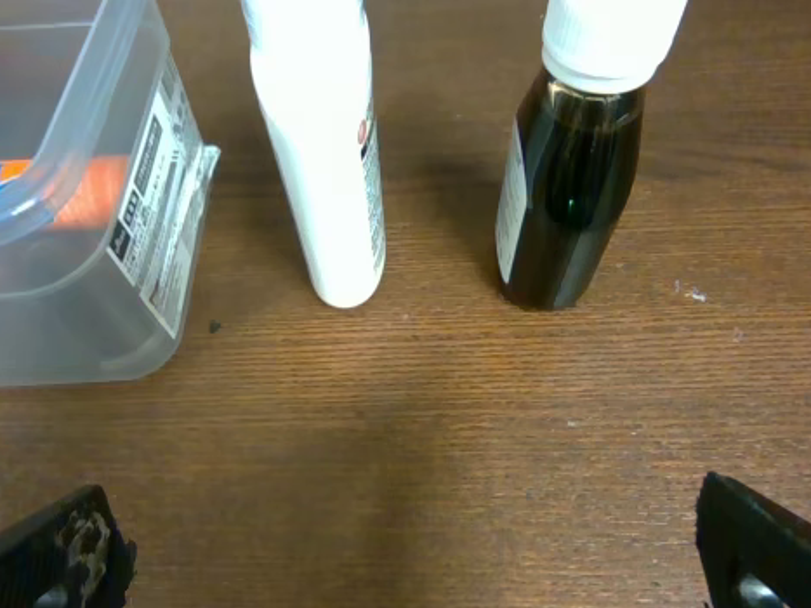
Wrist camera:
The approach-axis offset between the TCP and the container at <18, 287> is 5.9 cm.
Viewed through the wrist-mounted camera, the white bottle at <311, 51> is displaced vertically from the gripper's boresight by 7.2 cm up.
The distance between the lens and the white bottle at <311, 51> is 12.9 cm.
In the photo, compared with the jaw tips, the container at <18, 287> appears higher.
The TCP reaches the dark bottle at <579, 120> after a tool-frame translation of 5.0 cm to the right, 5.6 cm up and 8.1 cm forward.
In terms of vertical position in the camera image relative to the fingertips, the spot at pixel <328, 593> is further down.
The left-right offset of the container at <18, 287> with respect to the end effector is 9.3 cm to the left.
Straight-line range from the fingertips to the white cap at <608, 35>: 11.4 cm.
